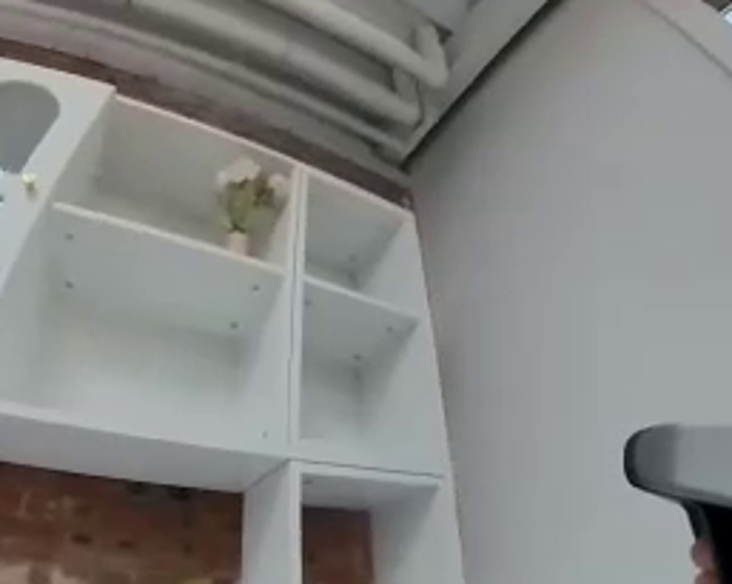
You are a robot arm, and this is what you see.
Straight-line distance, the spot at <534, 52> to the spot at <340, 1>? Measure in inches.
Estimated: 29.7 in.

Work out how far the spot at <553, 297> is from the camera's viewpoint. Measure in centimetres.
That's 106.1 cm.

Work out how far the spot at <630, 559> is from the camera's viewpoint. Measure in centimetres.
The depth is 64.4 cm.

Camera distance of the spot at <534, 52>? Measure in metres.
It's roughly 1.477 m from the lens.

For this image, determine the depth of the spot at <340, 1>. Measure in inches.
Looks like 63.5 in.

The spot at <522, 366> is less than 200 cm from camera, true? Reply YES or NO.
YES

